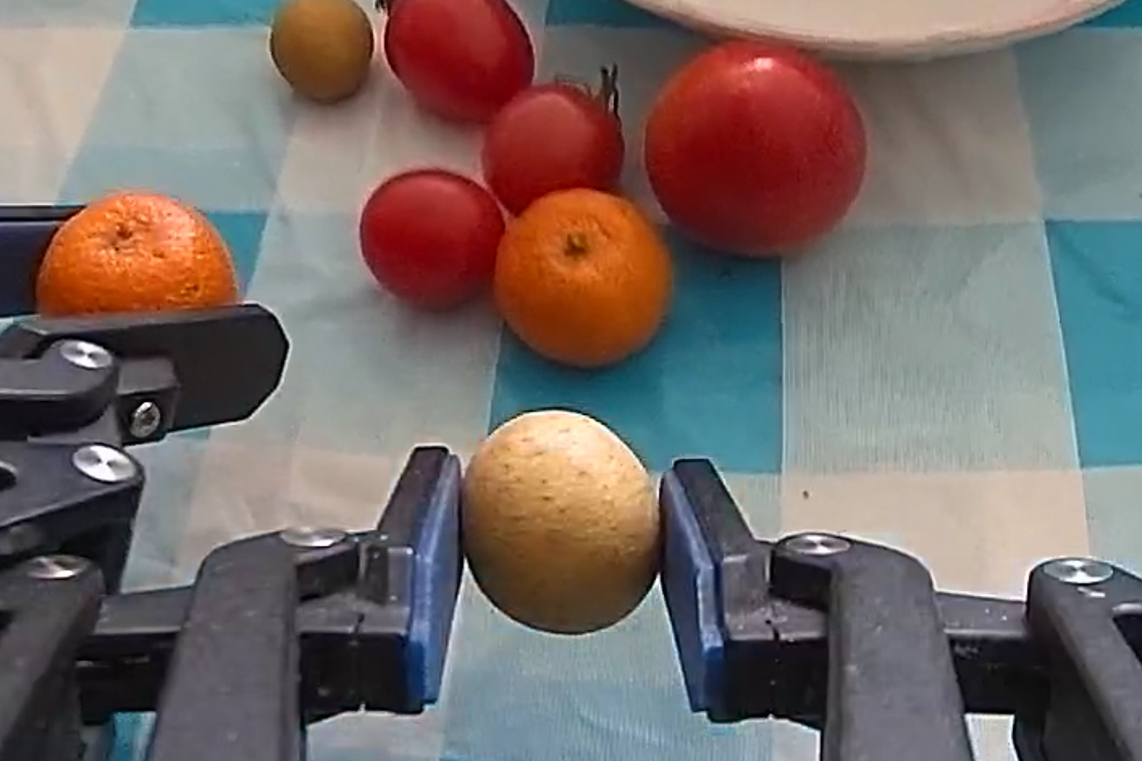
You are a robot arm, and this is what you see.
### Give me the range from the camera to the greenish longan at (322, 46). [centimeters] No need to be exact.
27 cm

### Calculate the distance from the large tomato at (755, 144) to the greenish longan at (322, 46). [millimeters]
107 mm

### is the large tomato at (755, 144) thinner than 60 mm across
yes

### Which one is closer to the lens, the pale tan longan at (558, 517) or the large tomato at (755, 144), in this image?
the pale tan longan

